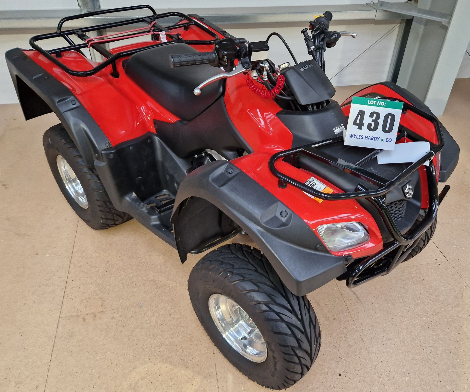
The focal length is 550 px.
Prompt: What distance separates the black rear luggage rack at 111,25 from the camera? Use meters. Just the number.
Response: 2.66

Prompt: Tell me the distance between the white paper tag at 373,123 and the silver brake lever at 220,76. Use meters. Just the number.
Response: 0.53

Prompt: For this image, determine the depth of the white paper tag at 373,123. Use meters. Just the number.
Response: 1.82

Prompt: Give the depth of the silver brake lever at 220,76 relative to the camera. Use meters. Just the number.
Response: 1.82

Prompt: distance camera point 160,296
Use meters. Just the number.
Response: 2.49

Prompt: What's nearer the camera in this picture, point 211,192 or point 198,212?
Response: point 211,192

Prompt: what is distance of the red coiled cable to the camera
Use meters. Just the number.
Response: 2.00

